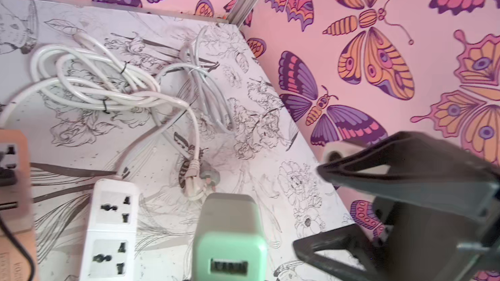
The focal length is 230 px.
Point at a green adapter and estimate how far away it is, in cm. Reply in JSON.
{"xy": [228, 254], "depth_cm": 7.4}
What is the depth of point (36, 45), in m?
0.309
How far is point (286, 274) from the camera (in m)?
0.393
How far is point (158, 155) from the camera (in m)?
0.347
